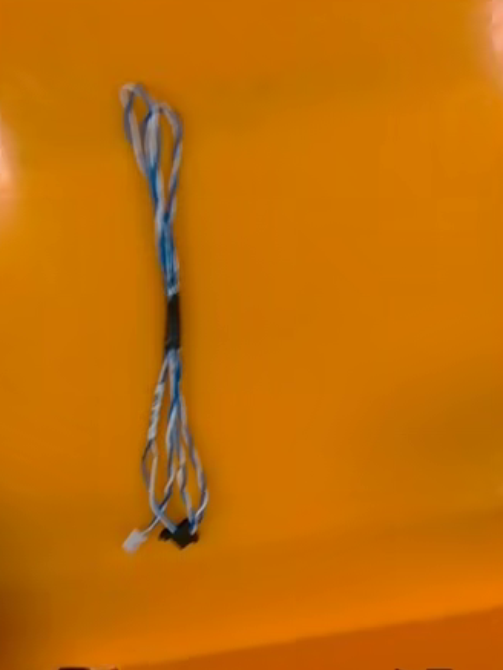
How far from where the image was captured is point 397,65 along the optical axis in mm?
184

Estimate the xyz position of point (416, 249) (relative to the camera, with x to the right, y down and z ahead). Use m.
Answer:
(0.053, -0.027, 0.196)

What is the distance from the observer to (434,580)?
0.742ft

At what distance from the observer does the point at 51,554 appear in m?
0.22

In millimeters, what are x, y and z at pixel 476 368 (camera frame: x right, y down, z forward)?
(77, 12, 205)

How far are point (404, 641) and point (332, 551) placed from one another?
0.05 m

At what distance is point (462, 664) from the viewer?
0.694ft

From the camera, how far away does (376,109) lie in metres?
0.19

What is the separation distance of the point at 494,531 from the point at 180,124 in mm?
180

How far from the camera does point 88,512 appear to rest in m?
0.22

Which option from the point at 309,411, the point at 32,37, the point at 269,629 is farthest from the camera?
the point at 269,629

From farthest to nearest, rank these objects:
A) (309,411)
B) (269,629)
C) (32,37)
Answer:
(269,629) → (309,411) → (32,37)

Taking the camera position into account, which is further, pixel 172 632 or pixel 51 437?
pixel 172 632

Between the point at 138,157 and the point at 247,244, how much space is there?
0.04 m

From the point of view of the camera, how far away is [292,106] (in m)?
0.19

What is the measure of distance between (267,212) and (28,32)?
0.09m

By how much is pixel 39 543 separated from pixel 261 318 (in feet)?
0.39

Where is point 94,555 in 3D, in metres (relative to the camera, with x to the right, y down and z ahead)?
(-0.060, 0.084, 0.223)

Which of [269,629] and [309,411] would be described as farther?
[269,629]

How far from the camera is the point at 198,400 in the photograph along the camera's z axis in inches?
8.17

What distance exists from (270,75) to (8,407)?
0.14m

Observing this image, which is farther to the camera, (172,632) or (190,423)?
(172,632)

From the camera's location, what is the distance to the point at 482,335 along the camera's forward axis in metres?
0.20
